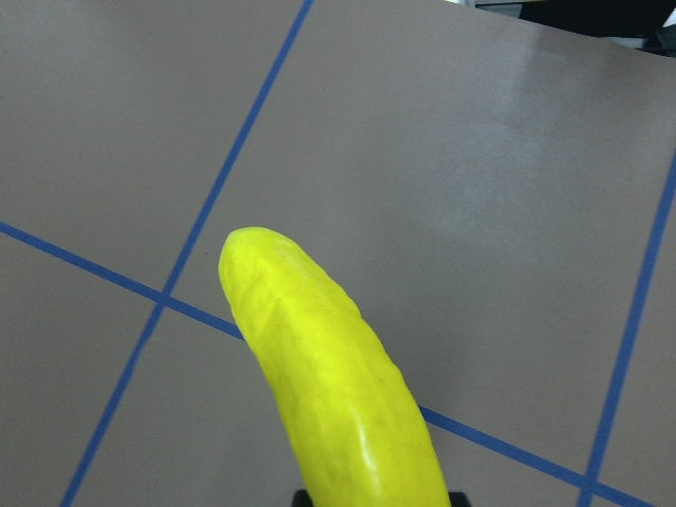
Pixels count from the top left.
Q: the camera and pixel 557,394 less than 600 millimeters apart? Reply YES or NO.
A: YES
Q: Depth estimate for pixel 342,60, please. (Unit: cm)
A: 51.4 centimeters
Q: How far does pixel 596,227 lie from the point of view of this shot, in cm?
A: 43.8 centimeters
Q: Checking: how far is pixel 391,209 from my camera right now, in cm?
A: 46.7 centimeters
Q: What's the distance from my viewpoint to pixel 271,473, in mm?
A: 421 millimeters
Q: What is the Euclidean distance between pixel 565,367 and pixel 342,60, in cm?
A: 36.8 centimeters
